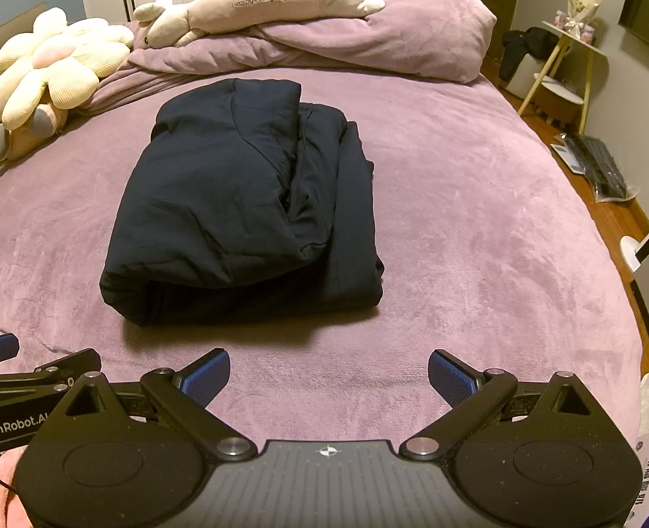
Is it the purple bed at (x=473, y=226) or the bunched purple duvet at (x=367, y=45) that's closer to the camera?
the purple bed
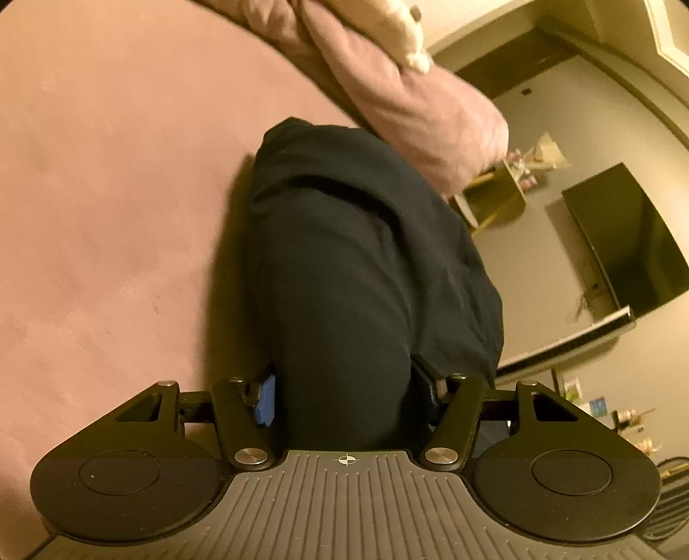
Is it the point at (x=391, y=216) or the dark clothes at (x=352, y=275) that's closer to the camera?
the dark clothes at (x=352, y=275)
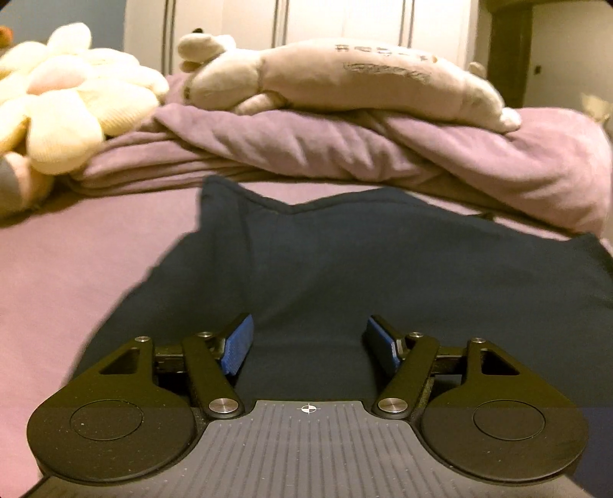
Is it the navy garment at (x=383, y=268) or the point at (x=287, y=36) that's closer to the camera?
the navy garment at (x=383, y=268)
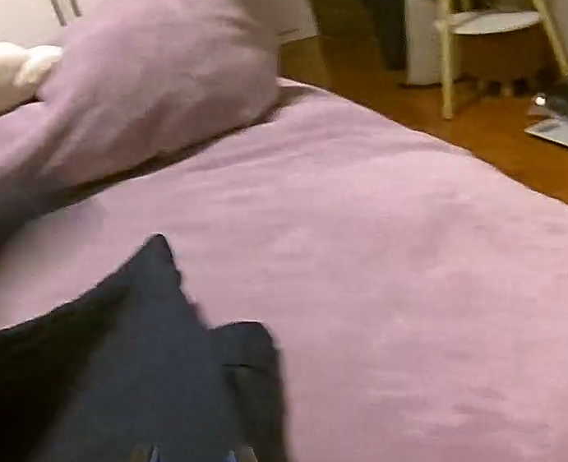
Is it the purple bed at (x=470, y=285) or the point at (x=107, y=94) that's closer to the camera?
the purple bed at (x=470, y=285)
